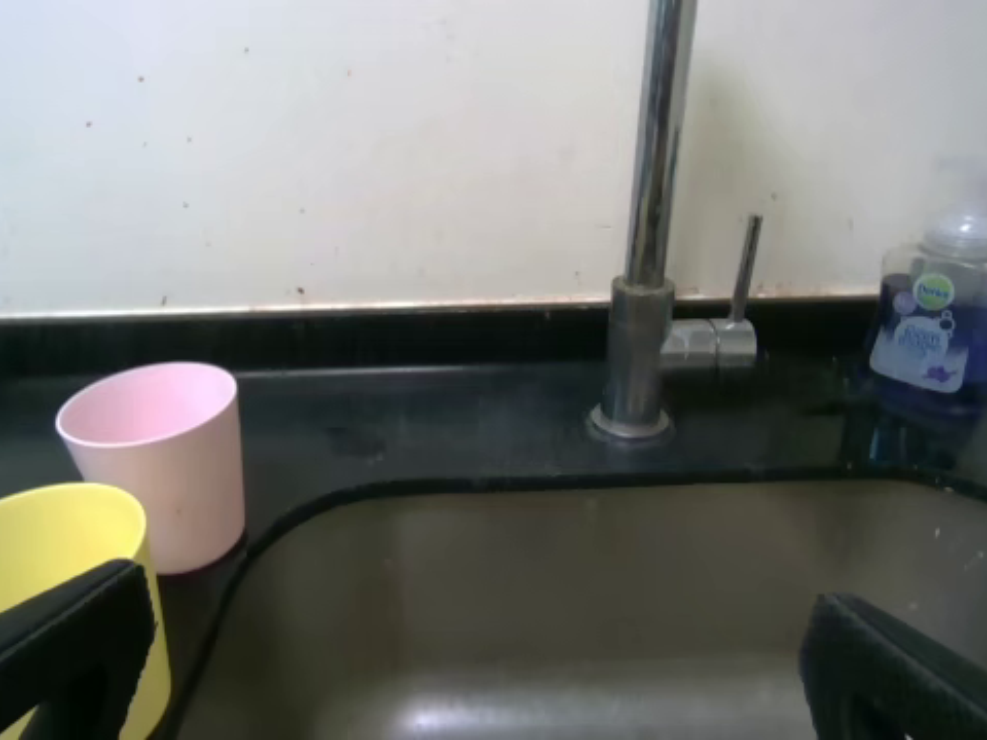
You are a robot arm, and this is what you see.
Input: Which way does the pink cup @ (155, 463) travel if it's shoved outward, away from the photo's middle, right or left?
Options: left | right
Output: left
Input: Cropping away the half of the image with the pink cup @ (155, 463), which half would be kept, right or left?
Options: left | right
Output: right
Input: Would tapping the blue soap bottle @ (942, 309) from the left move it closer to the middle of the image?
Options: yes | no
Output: no
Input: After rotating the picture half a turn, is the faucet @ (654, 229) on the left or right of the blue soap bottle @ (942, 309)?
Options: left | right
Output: right
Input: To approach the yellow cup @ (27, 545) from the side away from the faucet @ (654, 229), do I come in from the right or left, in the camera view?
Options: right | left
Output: left
